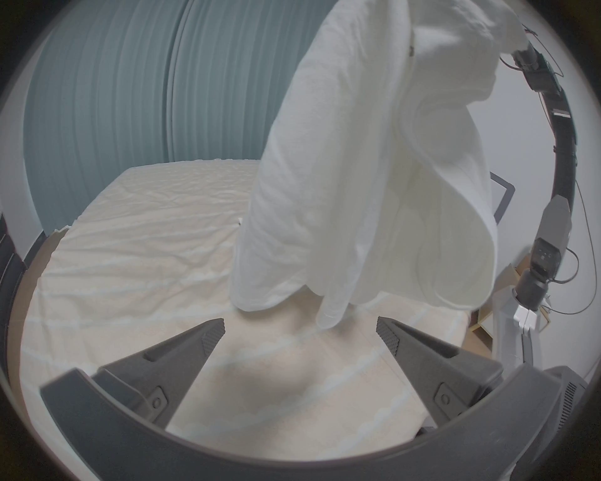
**How far is point (177, 267) from me, looking through this camera (millimetres)?**
The camera is 254 millimeters from point (177, 267).

**Which of point (330, 351) and point (197, 111) is at the front, depth-wise?**
Point (330, 351) sits closer.

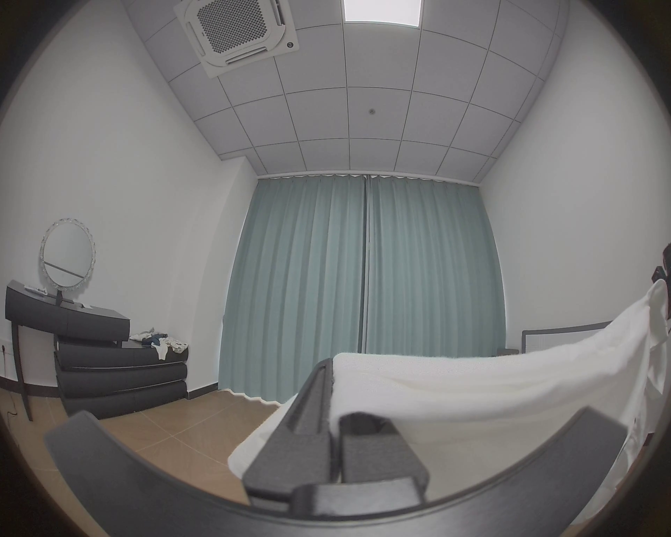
**How far is point (186, 183) from me, looking through this camera (millimetres)?**
The camera is 1571 millimeters from point (186, 183).

**Which of point (276, 156) and point (273, 344) is at the front, depth-wise?**
Point (273, 344) sits closer.

